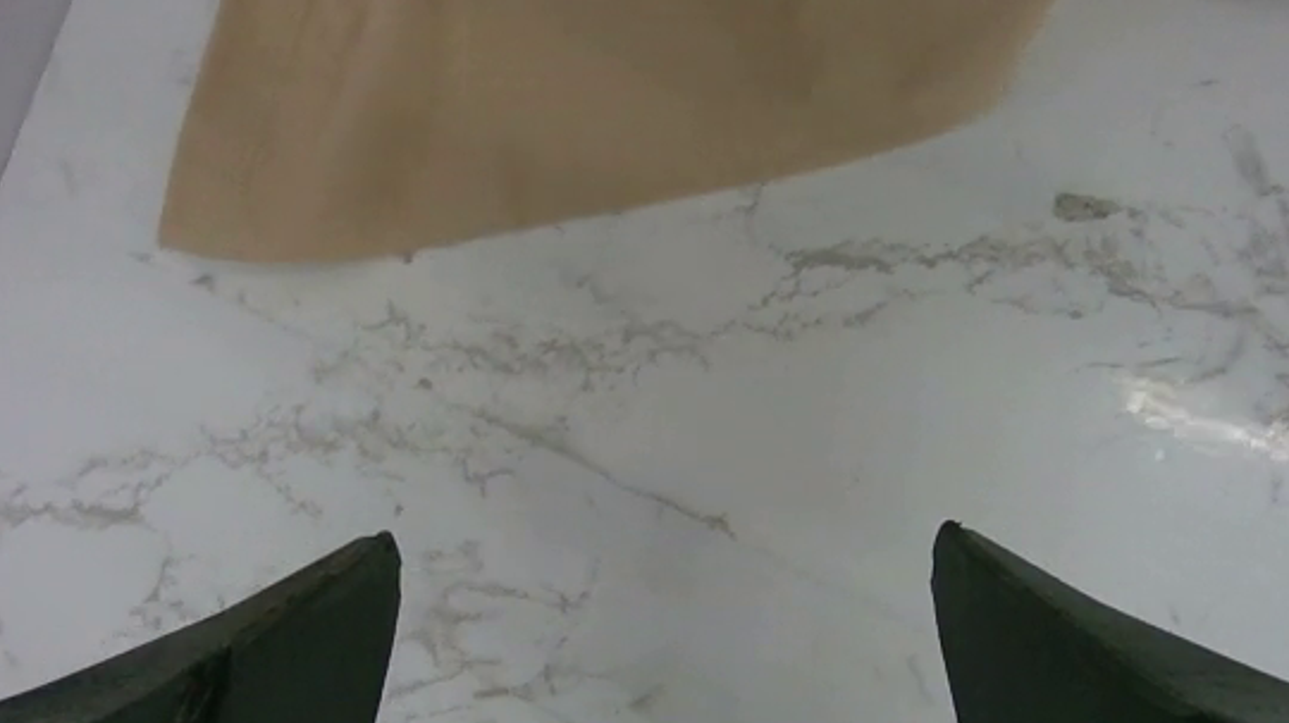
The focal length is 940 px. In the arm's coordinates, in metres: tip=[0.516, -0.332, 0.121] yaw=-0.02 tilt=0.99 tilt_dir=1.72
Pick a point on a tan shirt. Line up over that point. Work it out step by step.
Tan shirt: pixel (612, 29)
Spot straight below the gripper: (764, 540)
Gap right in the image ≈ -0.039 m
Gap up in the image ≈ 0.142 m
Image right, in the arm's axes = (cos(yaw), sin(yaw)) = (cos(-0.02), sin(-0.02)) = (1.000, -0.020)
Image up, in the arm's axes = (-sin(yaw), cos(yaw)) = (0.020, 1.000)
Move = gap right * image right + gap up * image up = -0.039 * (1.000, -0.020) + 0.142 * (0.020, 1.000) = (-0.036, 0.143) m
Target = tip + move = (0.516, -0.332) + (-0.036, 0.143) = (0.480, -0.189) m
Length of the move = sqrt((-0.036)^2 + 0.143^2) = 0.147 m
Lined up to begin with (within 0.02 m)? 0.147 >= 0.02, so no
